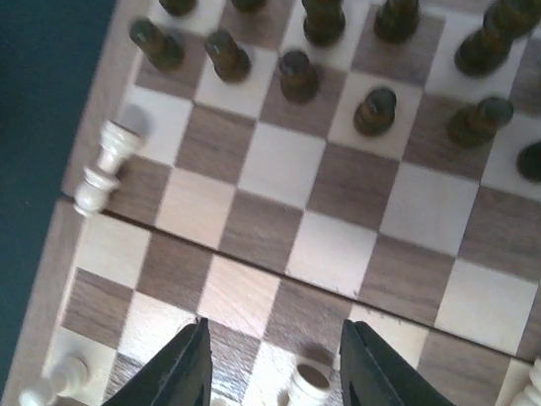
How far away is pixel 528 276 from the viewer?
0.473 ft

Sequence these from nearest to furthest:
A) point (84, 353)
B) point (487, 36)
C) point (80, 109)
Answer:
1. point (487, 36)
2. point (84, 353)
3. point (80, 109)

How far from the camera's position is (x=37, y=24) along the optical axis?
21.5 centimetres

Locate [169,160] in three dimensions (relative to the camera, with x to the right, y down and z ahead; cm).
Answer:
(-4.5, -1.9, 17.1)

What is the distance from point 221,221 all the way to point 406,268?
7.7 cm

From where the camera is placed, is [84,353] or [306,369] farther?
[84,353]

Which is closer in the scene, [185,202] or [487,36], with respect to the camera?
[487,36]

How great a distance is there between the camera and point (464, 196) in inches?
5.88

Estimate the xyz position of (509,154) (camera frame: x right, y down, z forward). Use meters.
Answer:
(0.091, -0.018, 0.147)

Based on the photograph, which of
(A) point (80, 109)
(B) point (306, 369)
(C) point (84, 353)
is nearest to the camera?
(B) point (306, 369)

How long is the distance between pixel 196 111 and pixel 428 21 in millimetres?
102

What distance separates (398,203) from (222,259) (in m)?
0.076

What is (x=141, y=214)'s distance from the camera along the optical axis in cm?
17.2

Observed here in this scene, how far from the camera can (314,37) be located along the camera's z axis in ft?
0.513

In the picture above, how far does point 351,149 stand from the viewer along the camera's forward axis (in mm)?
158

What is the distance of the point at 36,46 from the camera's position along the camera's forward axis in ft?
0.703

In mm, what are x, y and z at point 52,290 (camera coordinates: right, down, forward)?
(-103, 42, 179)

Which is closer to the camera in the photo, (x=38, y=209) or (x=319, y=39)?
(x=319, y=39)

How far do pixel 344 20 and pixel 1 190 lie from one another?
20.3 centimetres

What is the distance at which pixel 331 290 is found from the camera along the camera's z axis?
6.16 inches

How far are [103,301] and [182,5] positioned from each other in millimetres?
137

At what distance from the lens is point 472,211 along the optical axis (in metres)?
0.149

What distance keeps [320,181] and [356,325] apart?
0.268 feet
